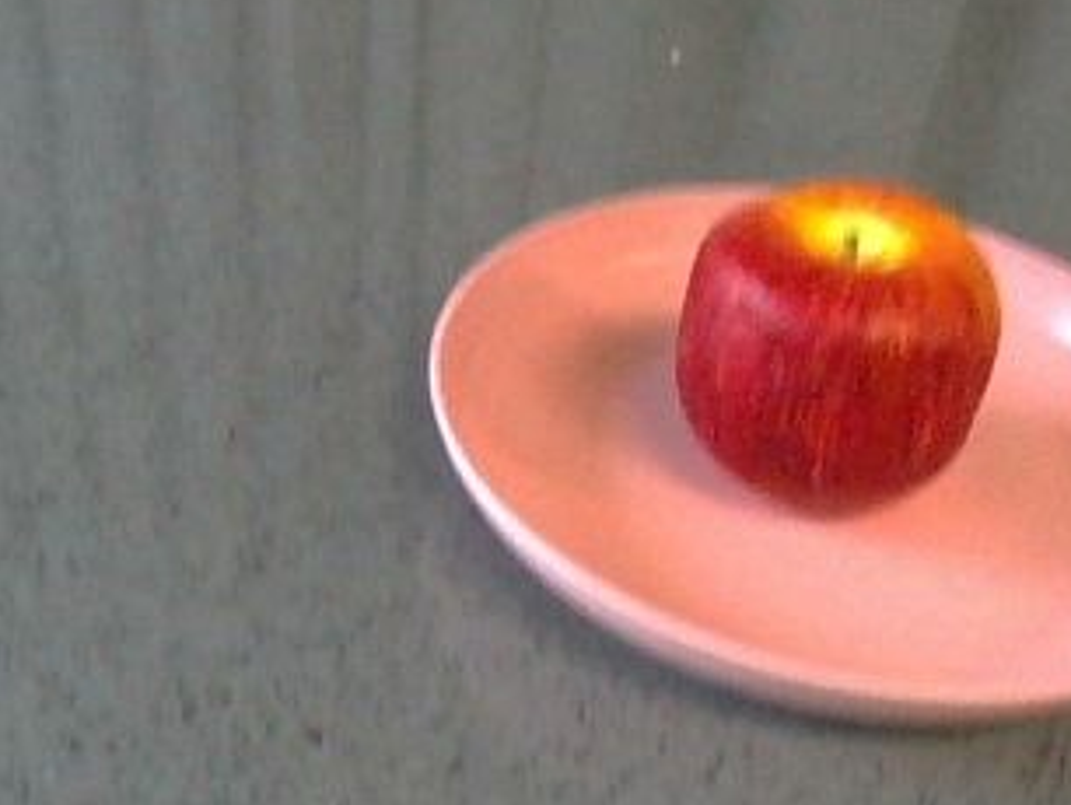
To be horizontally centred in the wrist-camera photo, does the apple near (845,309) need to move right or left? Format: JSON
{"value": "left"}
Is the apple near (845,309) wider than a width of 10cm? Format: JSON
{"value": false}
